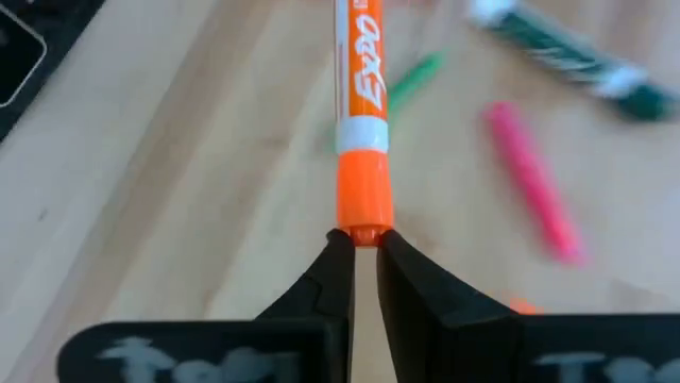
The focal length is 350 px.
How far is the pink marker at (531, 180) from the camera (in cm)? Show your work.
Physical size ≈ 8.8 cm
Edge pixels: (494, 103), (571, 263)
Size in pixels = √((571 − 494)² + (263 − 103)²) = 178 px
Distance = focal length × physical size / size in pixels = 350 × 8.8 / 178 = 17.3 cm
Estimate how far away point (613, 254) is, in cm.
16.9
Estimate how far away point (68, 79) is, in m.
0.189
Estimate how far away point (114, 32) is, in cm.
19.8
